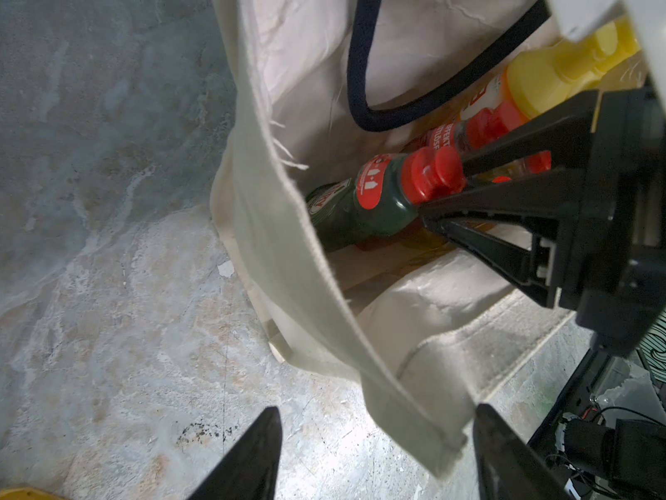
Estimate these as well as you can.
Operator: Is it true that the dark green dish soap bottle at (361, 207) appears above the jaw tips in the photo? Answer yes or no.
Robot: Yes.
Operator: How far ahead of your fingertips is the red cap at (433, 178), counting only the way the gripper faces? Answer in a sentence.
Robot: Moving straight along its axis, the tool tip reaches the level of the red cap at (433, 178) after 96 mm.
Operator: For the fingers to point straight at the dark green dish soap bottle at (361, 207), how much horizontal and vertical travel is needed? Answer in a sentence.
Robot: In the wrist camera view, aligning the jaws with the dark green dish soap bottle takes a move of 9 mm left and 29 mm up.
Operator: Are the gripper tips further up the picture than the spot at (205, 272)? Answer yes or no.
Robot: No.
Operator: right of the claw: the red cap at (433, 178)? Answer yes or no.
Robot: yes
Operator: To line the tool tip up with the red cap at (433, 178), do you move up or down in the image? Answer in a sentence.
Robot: In the wrist camera frame, the gripper points at the red cap at (433, 178) by going up.
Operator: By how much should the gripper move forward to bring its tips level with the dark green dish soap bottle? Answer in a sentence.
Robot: The approach-axis offset between the TCP and the dark green dish soap bottle is 123 mm.
